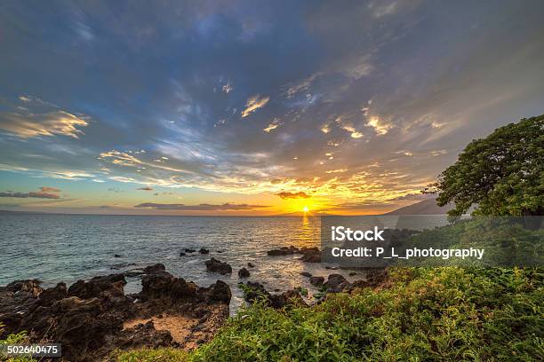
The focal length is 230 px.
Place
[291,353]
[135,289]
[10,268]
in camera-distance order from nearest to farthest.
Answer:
[291,353]
[135,289]
[10,268]

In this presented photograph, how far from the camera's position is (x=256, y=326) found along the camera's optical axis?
14.5ft

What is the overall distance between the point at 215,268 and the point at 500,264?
3115 cm

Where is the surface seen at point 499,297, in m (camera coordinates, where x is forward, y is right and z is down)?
(5.27, 5.17, 2.66)

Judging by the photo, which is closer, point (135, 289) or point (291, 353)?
point (291, 353)

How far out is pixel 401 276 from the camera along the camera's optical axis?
912 centimetres

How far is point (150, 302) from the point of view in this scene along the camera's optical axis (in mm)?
19172

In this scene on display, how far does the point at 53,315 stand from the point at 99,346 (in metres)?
4.62

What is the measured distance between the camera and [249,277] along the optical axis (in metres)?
29.9

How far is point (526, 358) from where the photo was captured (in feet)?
11.7

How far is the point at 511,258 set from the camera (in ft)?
28.0

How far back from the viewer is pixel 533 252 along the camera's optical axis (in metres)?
8.02

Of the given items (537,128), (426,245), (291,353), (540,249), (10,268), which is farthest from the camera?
(10,268)

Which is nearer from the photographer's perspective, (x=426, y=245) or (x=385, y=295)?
(x=385, y=295)

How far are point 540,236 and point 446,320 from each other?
8879 mm

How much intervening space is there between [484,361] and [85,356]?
601 inches

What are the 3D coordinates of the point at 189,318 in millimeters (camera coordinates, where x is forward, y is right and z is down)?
(17281, -6132, 10309)

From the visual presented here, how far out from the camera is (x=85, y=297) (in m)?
20.6

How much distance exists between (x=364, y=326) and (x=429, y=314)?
66.7 inches

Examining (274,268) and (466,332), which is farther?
(274,268)

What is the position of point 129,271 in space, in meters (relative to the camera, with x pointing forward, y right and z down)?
(32.16, -19.80, 12.64)

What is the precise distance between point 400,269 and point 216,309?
557 inches

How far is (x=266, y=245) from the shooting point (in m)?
59.1
